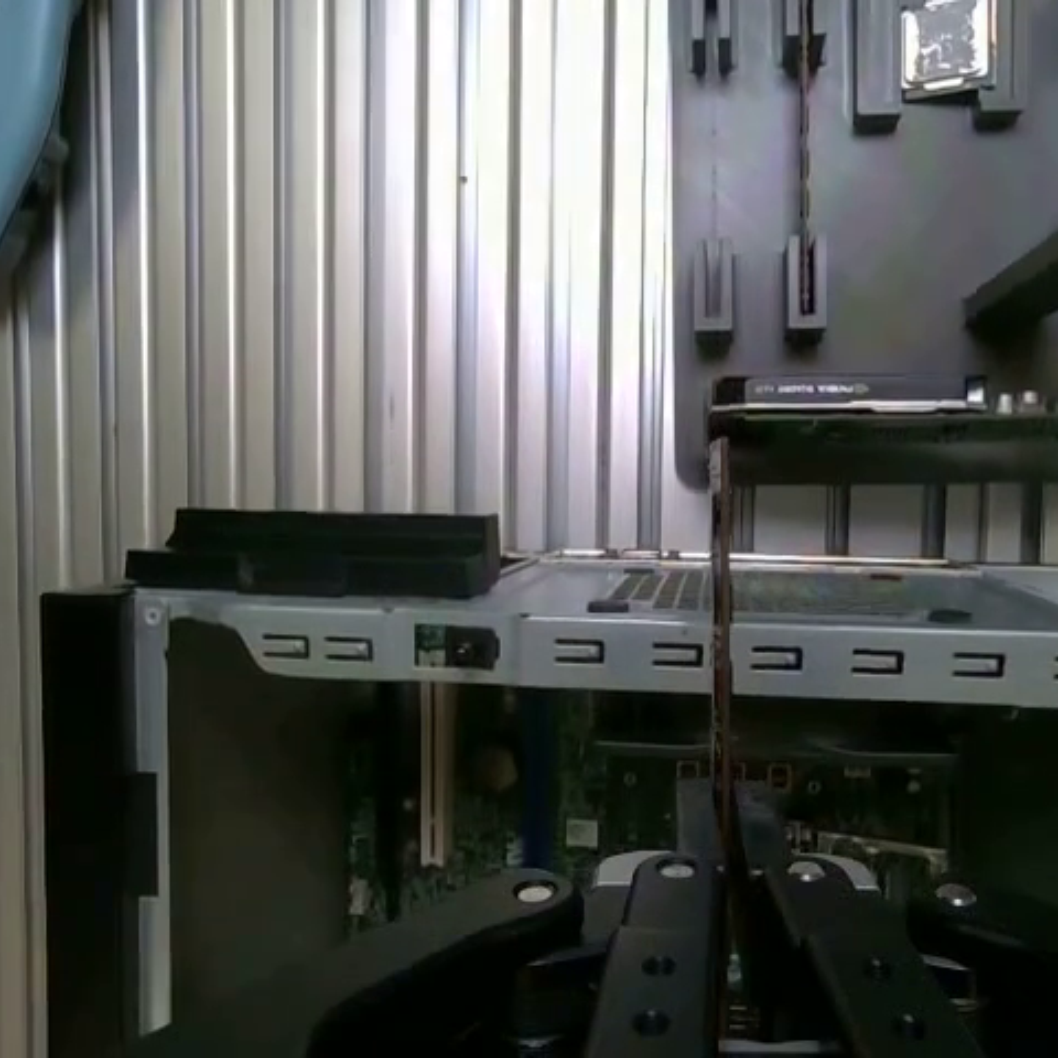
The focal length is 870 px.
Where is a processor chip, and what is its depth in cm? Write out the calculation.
Pixel: (946, 31)
Edge pixels: (904, 48), (990, 48)
Apparent size = 990 - 904 = 86 px
Actual size: about 3.2 cm
Depth = focal length * actual size / apparent size = 870 * 3.2 / 86 = 32.4 cm
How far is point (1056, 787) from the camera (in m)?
0.251
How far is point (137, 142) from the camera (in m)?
0.368
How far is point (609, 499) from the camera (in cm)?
36.4
